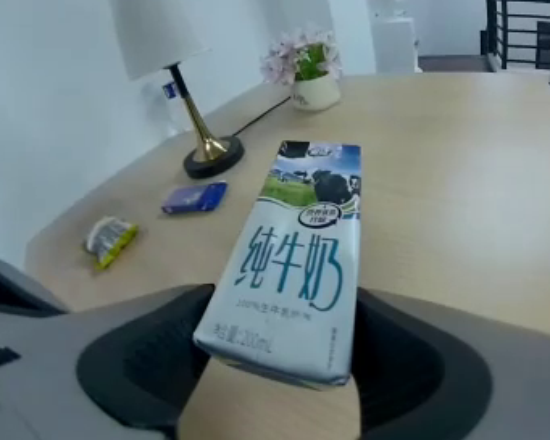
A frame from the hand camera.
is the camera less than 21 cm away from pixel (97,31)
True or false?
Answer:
false
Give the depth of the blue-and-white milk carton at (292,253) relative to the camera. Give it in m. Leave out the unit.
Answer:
0.091
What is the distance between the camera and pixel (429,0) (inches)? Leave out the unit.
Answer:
128.8
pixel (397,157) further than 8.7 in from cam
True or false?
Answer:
true
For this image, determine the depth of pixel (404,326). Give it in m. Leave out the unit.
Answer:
0.063
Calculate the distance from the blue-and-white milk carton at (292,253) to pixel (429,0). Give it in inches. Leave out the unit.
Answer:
252.9
